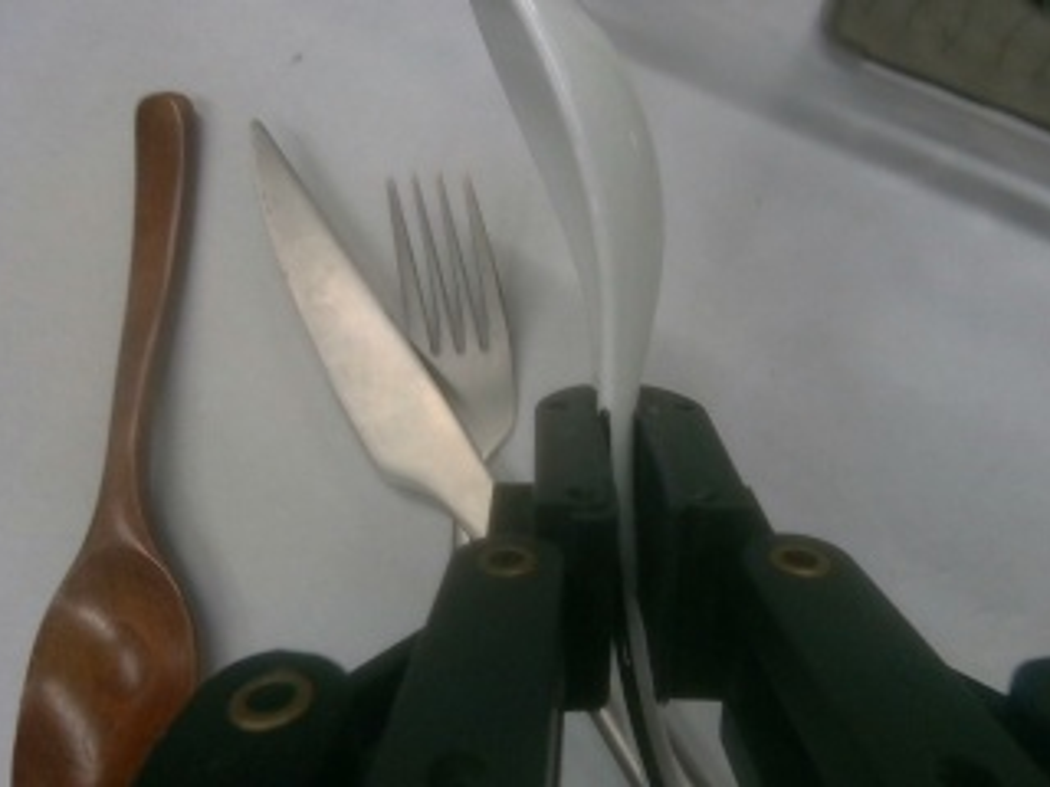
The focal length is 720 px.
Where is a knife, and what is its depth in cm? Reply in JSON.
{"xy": [405, 418], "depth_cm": 15.5}
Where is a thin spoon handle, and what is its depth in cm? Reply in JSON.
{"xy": [162, 113], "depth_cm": 18.5}
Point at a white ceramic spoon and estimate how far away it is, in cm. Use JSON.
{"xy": [569, 90], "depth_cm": 9.4}
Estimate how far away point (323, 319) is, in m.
0.166
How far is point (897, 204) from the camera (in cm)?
15.7
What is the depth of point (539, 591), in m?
0.065
